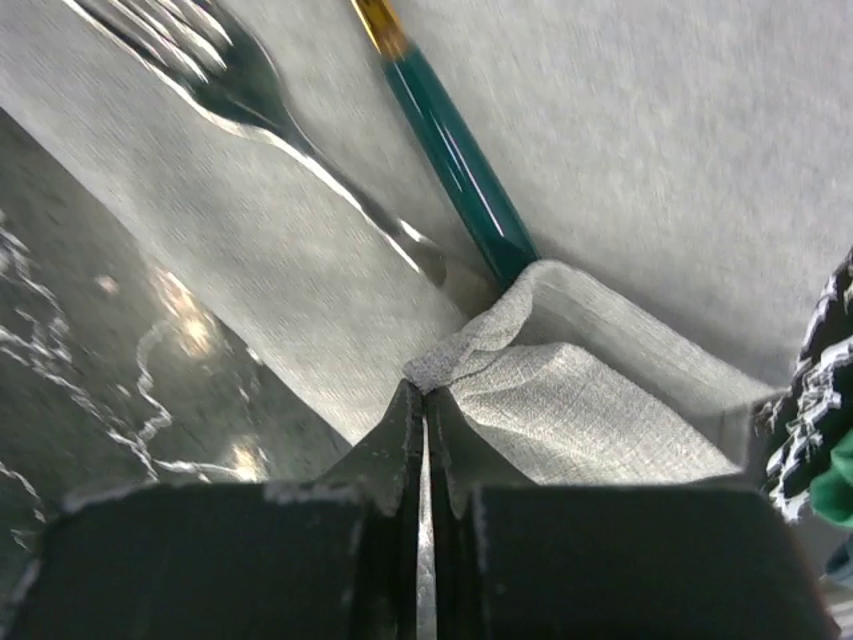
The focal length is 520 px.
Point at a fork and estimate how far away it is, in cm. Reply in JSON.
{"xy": [200, 50], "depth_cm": 12.5}
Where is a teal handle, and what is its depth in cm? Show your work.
Location: (487, 212)
Endpoints: (400, 59), (521, 271)
Apparent size = √((521 − 400)² + (271 − 59)²) = 244 px
Physical size ≈ 6.9 cm
Depth = focal length × physical size / apparent size = 520 × 6.9 / 244 = 14.7 cm
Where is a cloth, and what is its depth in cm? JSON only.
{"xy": [668, 140], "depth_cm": 16.0}
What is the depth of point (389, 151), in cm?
14.6
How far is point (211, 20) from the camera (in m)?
0.123
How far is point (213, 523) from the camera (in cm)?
3.3
